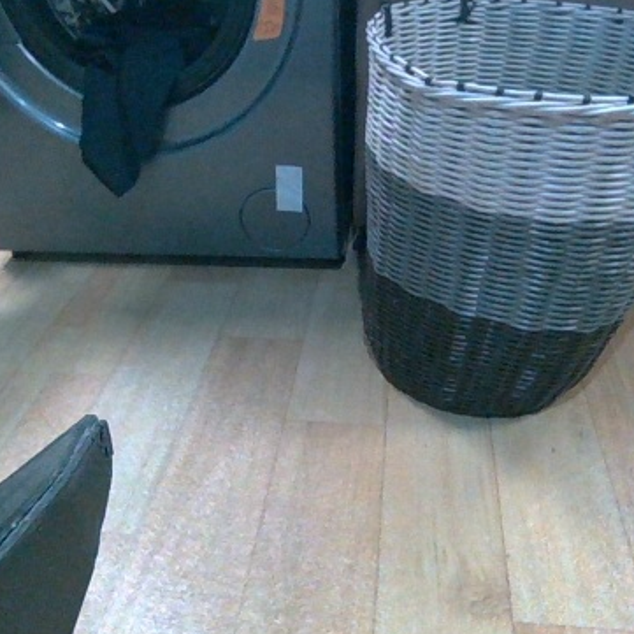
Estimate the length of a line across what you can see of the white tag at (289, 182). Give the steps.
True size ≈ 7.3 cm
Edge pixels: (289, 165), (289, 211)
Size in the image = 211 - 165 = 46 px
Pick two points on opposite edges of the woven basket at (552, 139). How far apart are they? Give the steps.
True size ≈ 54.0 cm
Edge pixels: (499, 415), (587, 5)
Size in the image = √((587 - 499)² + (415 - 5)²) = 419 px
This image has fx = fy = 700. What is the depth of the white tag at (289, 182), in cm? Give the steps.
Depth = focal length · true size / size in the image = 700 · 7.3 / 46 = 111.1 cm
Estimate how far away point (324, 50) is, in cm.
96.4
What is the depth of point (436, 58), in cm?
91.3
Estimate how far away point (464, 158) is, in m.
0.70
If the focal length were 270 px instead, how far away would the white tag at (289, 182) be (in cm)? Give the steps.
Depth = focal length · true size / size in the image = 270 · 7.3 / 46 = 42.8 cm
